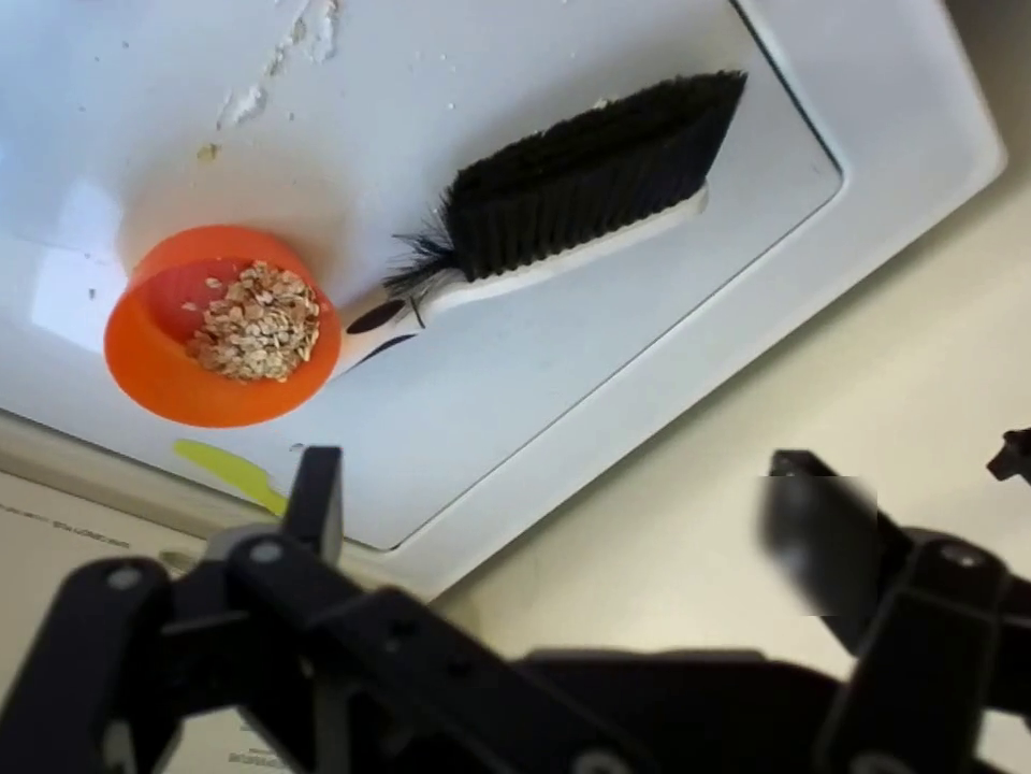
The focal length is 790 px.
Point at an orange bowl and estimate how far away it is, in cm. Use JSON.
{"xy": [163, 380], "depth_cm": 44.3}
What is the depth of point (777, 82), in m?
0.445
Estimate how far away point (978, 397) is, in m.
0.553
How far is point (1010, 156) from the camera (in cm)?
54.1
